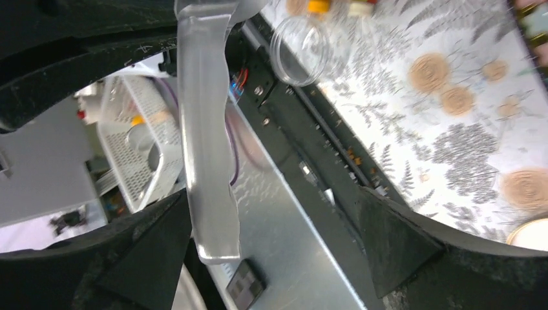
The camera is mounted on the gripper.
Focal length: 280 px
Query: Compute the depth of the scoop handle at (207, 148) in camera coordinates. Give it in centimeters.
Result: 12.3 centimeters
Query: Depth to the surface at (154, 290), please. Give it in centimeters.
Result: 10.0 centimeters
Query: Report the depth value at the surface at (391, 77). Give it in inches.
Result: 12.8 inches
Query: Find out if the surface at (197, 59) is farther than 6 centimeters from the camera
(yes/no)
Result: Yes
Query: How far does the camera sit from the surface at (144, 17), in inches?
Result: 4.8 inches
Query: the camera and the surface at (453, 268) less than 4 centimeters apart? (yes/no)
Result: No
